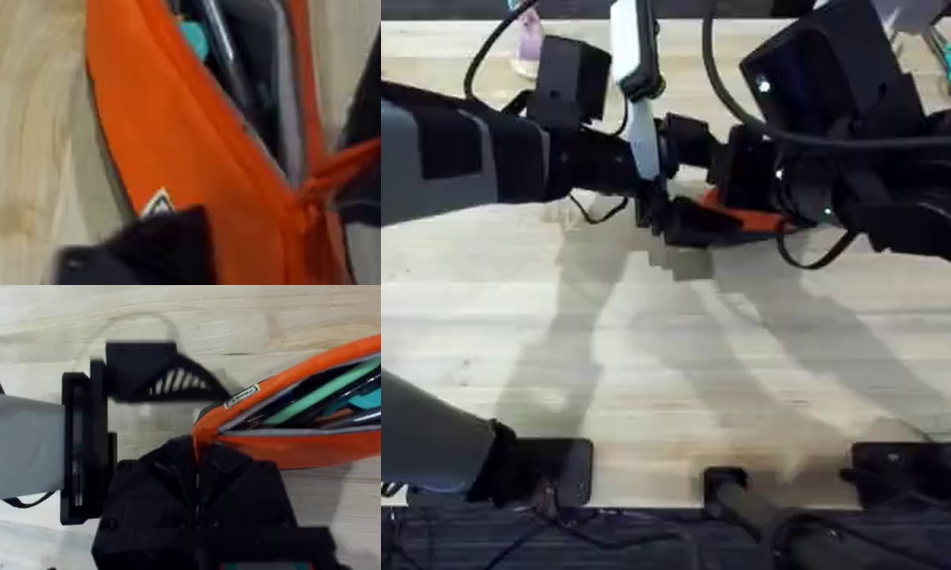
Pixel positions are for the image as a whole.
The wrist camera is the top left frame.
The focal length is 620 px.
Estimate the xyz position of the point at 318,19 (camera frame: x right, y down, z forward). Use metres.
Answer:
(0.076, -0.073, 0.376)

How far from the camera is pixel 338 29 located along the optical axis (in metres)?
0.372

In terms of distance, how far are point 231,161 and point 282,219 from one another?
0.026 m

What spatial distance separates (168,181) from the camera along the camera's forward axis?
0.236m

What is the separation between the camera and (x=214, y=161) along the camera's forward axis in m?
0.208

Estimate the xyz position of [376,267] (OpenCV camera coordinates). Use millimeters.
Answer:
(86, 58, 288)

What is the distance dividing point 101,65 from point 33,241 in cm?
8.7

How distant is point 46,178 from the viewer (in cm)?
30.5

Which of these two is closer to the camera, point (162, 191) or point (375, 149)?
point (375, 149)

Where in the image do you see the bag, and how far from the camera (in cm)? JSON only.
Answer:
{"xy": [192, 118], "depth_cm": 21.4}

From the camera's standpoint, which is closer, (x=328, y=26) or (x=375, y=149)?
(x=375, y=149)

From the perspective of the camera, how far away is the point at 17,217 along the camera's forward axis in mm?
292

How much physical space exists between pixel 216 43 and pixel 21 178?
0.380ft

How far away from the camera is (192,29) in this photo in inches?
12.04

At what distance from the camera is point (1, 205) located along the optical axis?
29.5cm

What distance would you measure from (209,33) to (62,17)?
0.104 meters

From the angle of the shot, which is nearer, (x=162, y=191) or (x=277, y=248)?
(x=277, y=248)

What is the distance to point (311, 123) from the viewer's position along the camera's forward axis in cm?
21.5
